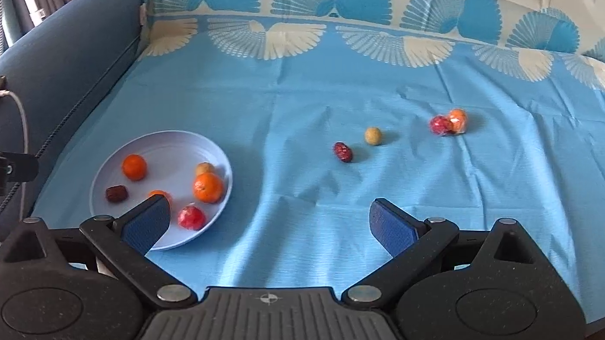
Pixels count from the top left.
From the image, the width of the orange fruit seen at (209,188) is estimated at 3.8 centimeters.
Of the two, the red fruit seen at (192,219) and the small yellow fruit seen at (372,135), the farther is the small yellow fruit.
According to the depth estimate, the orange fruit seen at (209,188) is 38.2 centimeters from the camera.
